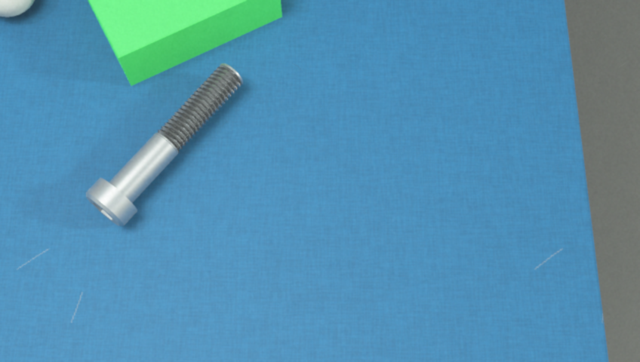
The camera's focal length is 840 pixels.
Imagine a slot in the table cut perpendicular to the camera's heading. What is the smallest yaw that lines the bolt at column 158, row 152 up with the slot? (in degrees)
52°
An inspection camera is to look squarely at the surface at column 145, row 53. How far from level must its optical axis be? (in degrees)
0°
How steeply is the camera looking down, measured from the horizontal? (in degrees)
68°
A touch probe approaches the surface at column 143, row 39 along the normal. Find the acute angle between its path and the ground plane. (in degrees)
90°
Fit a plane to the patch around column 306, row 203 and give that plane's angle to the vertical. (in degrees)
90°
